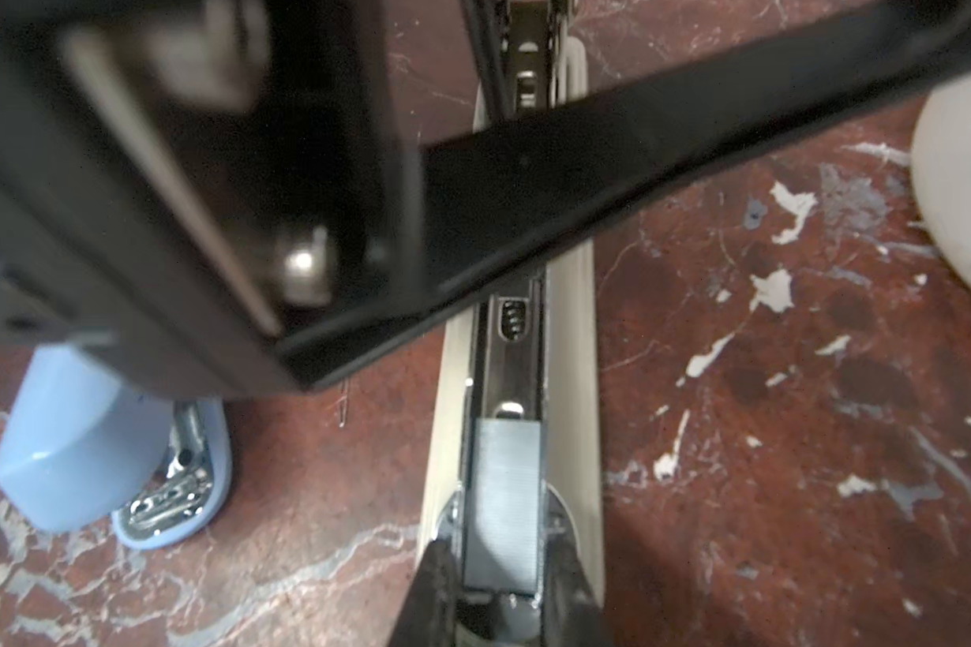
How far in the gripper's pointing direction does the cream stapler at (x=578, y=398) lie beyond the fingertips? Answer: Around 3.1cm
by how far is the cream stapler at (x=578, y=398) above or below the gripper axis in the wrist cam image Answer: Up by 0.9cm
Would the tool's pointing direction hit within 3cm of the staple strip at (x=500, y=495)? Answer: Yes
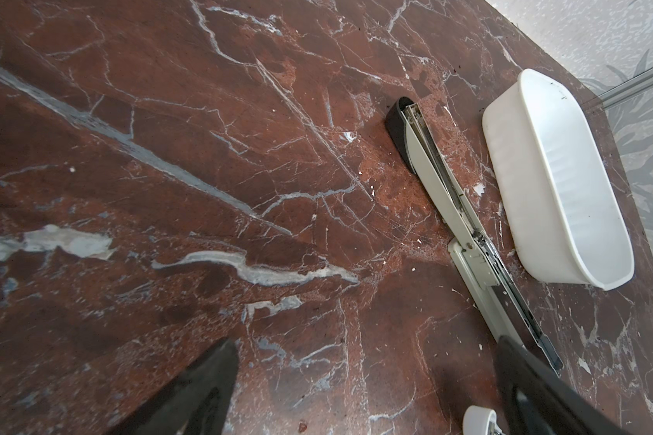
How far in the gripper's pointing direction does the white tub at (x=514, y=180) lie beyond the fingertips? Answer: Around 22.2cm
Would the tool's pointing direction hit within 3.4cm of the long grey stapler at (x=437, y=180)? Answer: No
